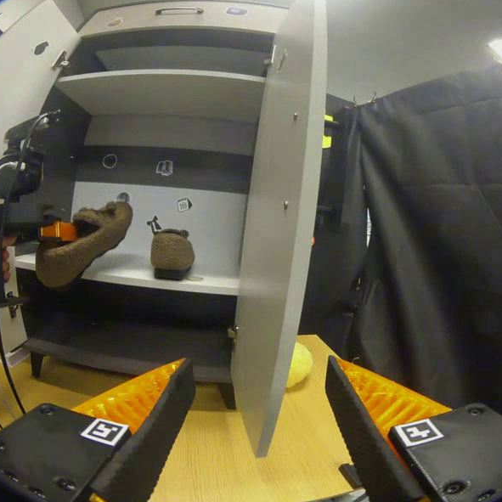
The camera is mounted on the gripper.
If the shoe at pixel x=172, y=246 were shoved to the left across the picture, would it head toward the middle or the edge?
the edge

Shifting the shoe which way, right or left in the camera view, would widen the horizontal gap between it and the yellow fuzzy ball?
left

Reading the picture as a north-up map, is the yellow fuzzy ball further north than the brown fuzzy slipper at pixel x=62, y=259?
no

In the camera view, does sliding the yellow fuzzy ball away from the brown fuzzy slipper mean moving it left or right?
right

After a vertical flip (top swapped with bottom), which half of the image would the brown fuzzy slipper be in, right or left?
left

